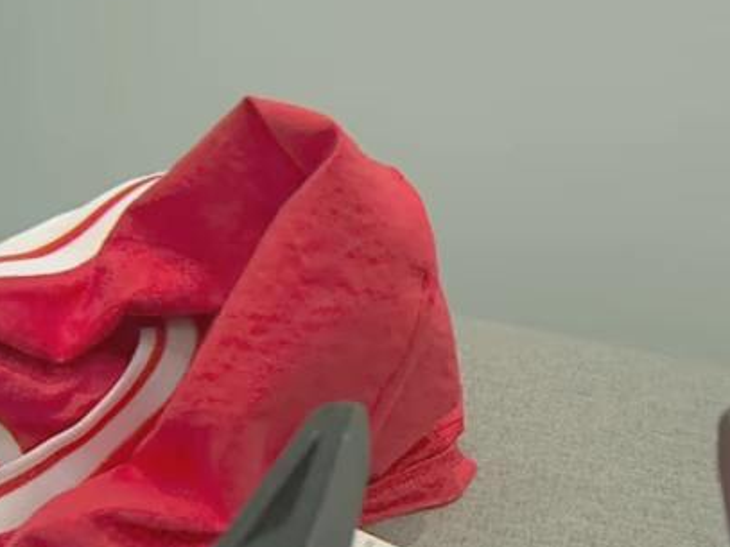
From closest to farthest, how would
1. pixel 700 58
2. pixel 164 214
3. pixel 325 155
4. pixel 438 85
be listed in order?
pixel 325 155, pixel 164 214, pixel 700 58, pixel 438 85

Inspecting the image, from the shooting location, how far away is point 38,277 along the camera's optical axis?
275 mm

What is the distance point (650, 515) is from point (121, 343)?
0.639 ft

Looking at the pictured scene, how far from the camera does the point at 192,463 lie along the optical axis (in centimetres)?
25.6

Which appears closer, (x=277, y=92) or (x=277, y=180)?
(x=277, y=180)

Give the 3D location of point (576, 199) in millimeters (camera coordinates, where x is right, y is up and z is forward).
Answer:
(179, 63, 733)

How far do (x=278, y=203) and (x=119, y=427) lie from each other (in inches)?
3.39

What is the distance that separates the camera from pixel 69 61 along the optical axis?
82.2cm

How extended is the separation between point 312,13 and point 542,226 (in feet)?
0.83

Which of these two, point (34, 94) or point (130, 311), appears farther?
point (34, 94)

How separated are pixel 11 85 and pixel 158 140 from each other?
13.9 cm

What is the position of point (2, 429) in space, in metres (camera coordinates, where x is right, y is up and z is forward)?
(-0.105, -0.046, 0.270)

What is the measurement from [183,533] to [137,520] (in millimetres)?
14

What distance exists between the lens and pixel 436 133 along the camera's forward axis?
2.457 ft

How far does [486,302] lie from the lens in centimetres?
78.9

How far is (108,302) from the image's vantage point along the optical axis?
10.64 inches

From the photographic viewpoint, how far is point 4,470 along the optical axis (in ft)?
0.86

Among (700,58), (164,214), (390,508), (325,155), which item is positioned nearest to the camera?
(325,155)

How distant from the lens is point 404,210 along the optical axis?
10.15 inches

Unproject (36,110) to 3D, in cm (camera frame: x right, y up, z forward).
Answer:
(-28.5, 14.1, 84.9)

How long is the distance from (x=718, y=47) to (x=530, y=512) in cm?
48.5

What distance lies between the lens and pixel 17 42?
2.720 ft

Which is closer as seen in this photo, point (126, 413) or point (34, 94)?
point (126, 413)
